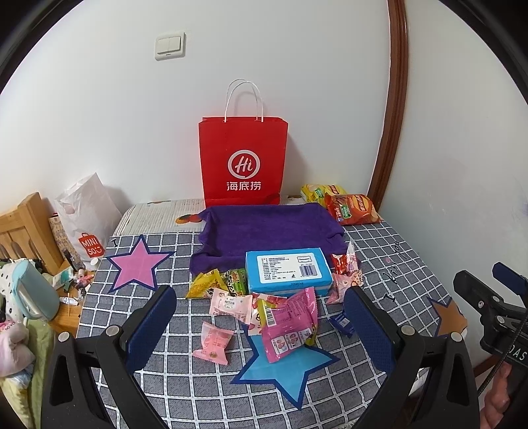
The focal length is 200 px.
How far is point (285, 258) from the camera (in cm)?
38.3
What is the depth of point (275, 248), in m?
0.484
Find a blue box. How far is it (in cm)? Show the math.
Position in the image: (287, 271)
Opposite edges: (246, 273), (330, 270)
Size in the image = √((330 − 246)² + (273 − 270)²) = 84 px
Actual size ≈ 15.8 cm
Depth = focal length × actual size ÷ size in the image = 200 × 15.8 ÷ 84 = 37.6 cm
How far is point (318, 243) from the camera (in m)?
0.507
